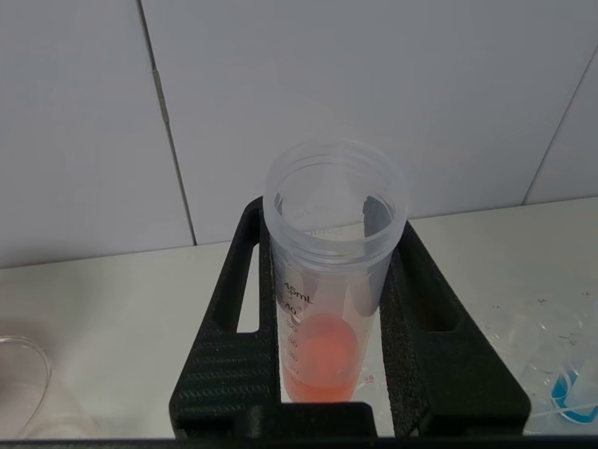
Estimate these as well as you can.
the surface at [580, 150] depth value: 44.7cm.
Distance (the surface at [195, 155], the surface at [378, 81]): 17.8cm.
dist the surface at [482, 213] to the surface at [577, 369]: 19.5cm.
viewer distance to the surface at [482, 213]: 48.2cm.
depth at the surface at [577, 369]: 34.2cm.
